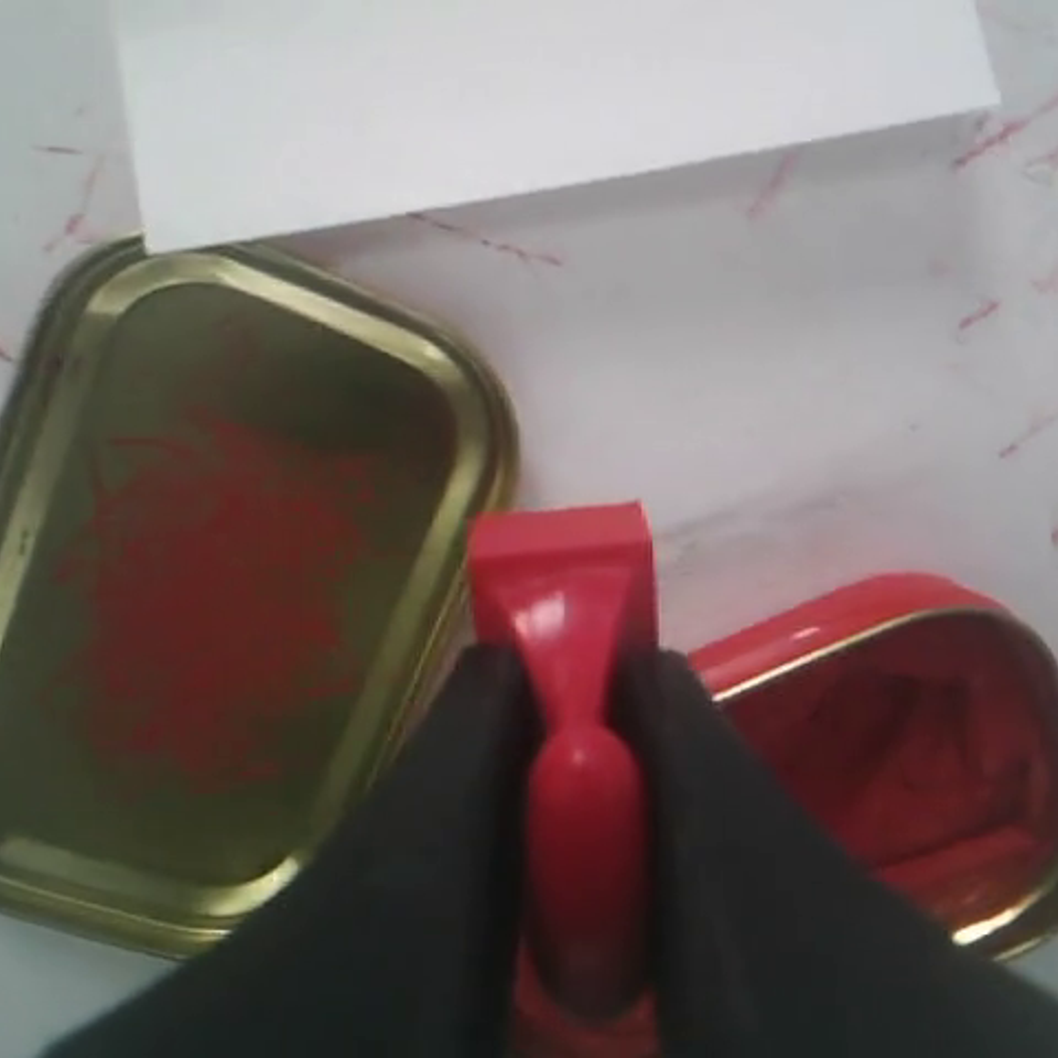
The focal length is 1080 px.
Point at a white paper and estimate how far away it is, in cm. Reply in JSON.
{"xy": [283, 115], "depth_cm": 18.9}
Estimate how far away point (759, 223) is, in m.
0.206
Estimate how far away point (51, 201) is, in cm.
18.9
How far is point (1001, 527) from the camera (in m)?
0.226
